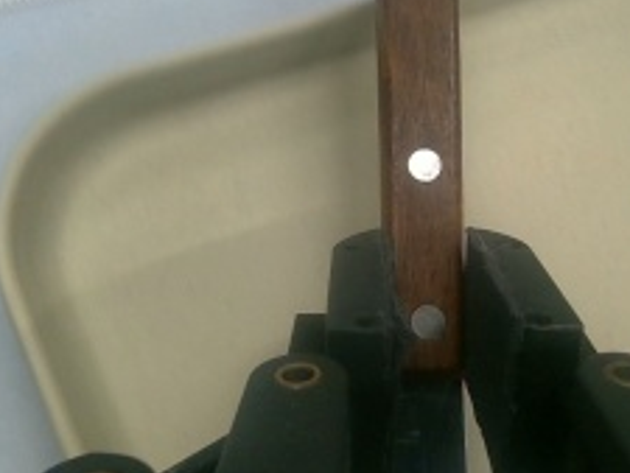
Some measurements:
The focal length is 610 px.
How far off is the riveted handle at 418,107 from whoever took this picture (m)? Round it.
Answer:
0.10 m.
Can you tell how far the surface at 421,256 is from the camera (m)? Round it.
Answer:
0.09 m.
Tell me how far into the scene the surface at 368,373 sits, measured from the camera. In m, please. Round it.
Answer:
0.07 m.
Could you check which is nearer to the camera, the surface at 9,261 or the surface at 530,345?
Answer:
The surface at 530,345.
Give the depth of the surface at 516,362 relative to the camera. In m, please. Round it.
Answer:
0.07 m.
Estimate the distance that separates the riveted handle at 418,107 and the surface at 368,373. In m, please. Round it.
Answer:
0.04 m.
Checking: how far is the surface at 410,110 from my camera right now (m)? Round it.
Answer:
0.10 m.
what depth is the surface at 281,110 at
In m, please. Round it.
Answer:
0.14 m.
